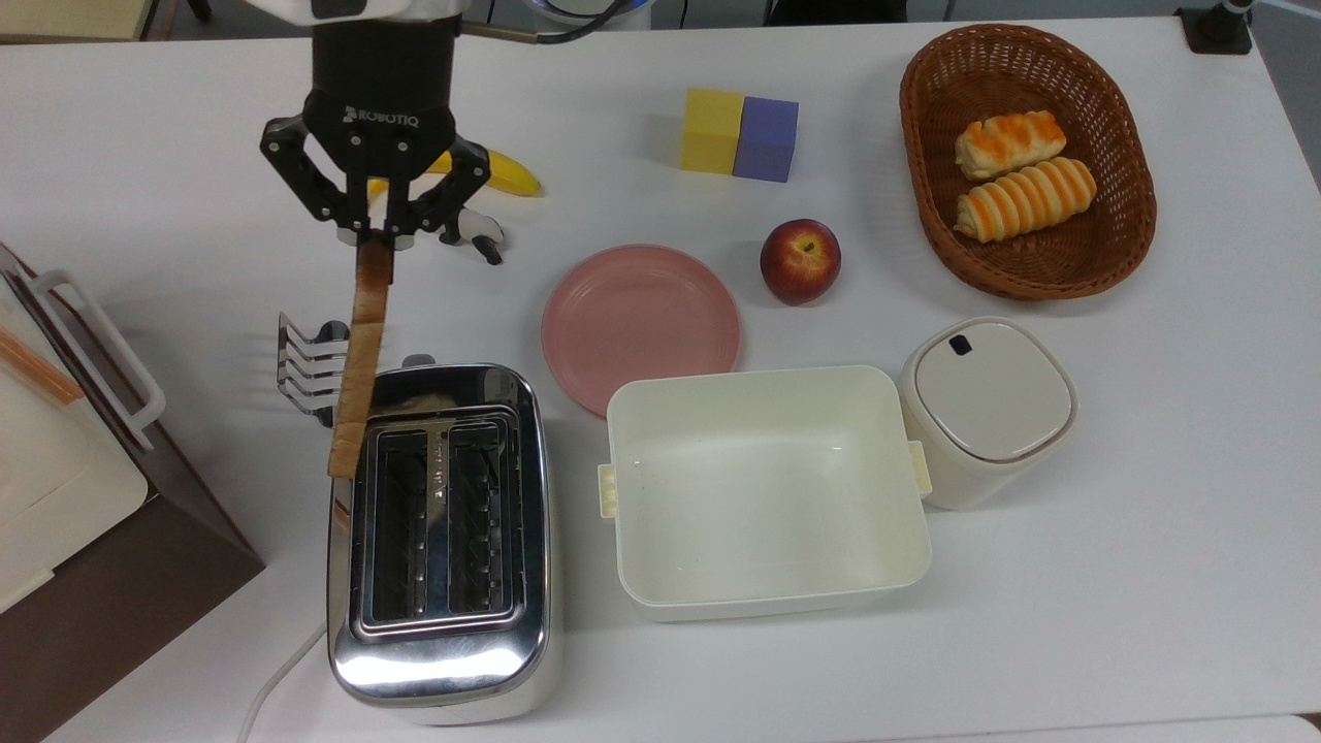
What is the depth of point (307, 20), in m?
0.42
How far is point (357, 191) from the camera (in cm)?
54.0
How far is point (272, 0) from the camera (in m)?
0.41
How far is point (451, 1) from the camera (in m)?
0.47
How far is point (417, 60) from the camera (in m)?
0.48
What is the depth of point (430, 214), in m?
0.56
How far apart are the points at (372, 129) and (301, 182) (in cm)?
5.4
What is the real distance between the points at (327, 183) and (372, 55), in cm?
11.5
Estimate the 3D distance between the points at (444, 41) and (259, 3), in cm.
10.0
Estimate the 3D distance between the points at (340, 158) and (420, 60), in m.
0.09
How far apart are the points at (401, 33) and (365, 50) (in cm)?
2.1
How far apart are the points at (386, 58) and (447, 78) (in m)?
0.04
